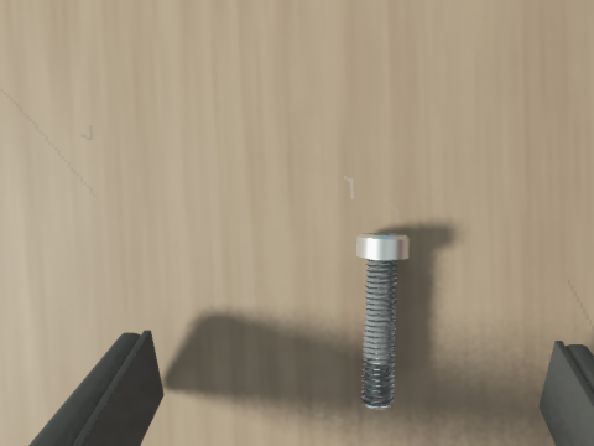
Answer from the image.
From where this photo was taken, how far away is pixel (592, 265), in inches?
Approximately 3.4 in.
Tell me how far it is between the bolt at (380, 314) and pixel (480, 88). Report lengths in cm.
Roughly 4.5 cm.
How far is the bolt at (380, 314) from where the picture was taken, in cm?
Approximately 8.3 cm.
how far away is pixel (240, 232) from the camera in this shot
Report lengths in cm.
Roughly 9.2 cm.
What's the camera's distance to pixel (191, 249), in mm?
Close to 92 mm.
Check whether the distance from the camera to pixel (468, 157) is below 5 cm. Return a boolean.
False
